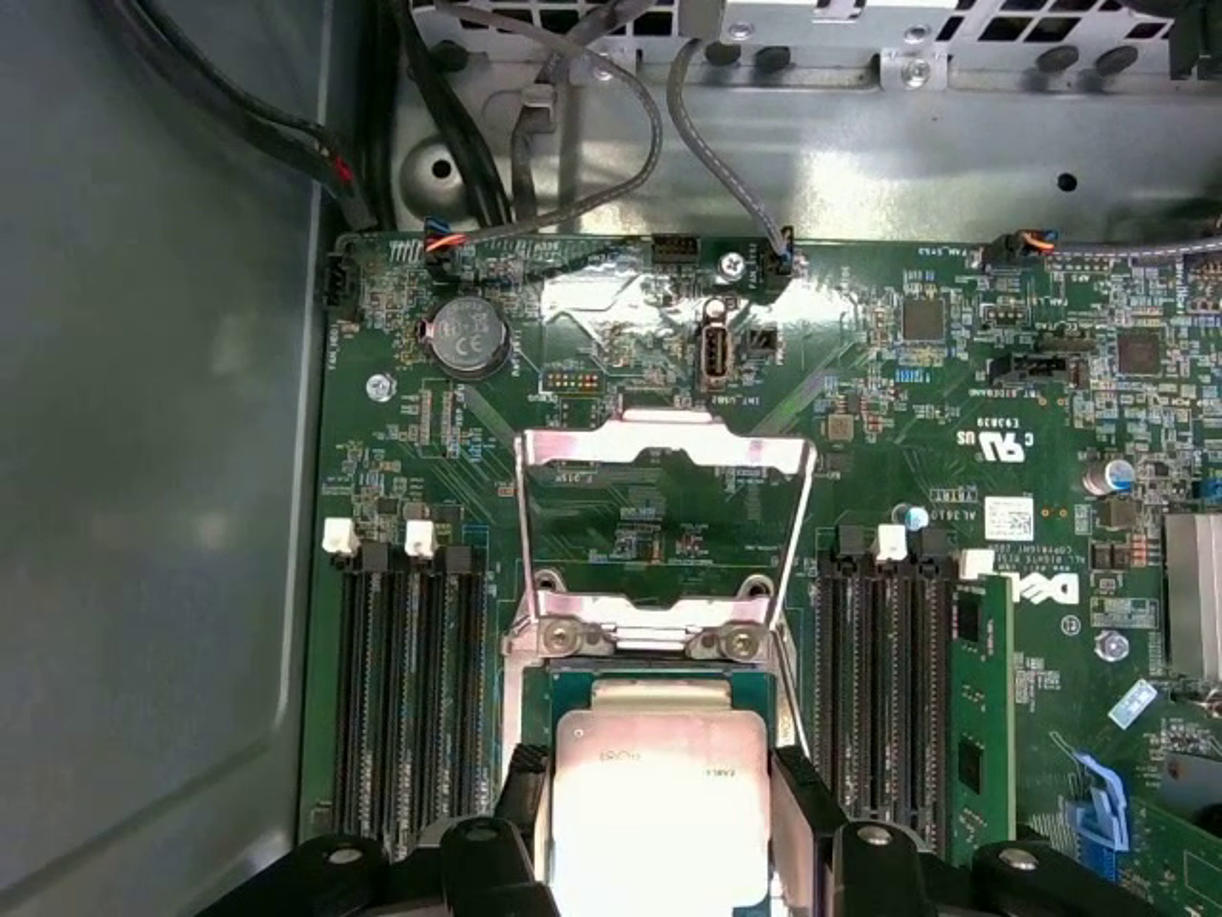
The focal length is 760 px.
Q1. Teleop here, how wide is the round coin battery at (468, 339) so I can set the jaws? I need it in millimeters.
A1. 21

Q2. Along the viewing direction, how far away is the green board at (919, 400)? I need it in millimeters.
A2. 203

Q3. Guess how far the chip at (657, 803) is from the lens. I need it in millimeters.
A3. 148

